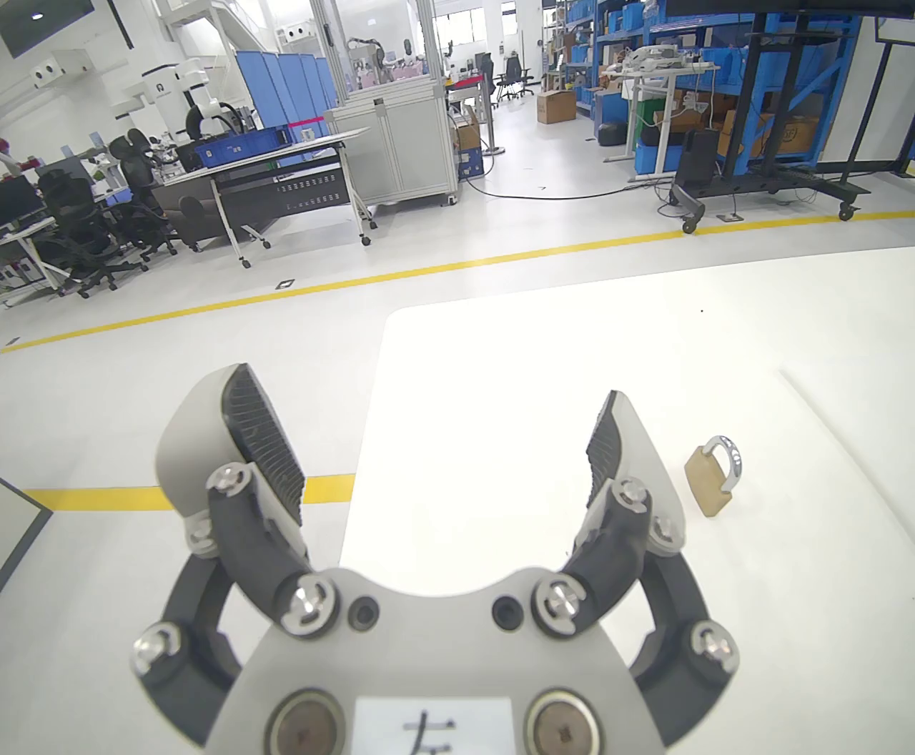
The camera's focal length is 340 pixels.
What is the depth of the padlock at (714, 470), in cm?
24.0
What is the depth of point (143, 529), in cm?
121.3
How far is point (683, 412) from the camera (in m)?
0.322
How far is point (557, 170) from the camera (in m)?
3.238
